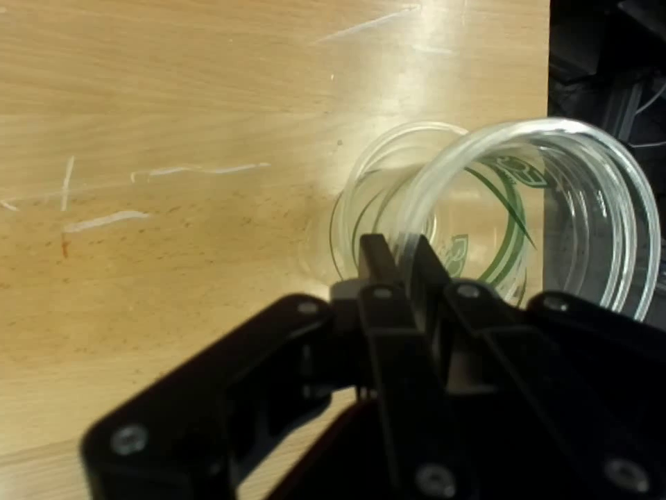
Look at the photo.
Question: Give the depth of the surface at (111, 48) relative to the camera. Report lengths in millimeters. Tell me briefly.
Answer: 259 mm from the camera.

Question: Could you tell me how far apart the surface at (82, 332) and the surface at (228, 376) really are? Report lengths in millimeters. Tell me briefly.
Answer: They're about 209 mm apart.

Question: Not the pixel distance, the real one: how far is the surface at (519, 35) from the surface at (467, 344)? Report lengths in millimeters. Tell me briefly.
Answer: About 324 mm apart.

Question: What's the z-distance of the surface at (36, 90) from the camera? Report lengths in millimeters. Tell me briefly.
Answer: Around 246 mm.

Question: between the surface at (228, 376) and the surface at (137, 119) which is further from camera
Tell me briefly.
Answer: The surface at (137, 119), it's more distant.

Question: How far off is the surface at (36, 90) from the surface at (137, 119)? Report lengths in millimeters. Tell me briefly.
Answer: Roughly 48 mm.

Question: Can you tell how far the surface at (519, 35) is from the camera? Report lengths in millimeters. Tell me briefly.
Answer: I'd estimate 365 mm.

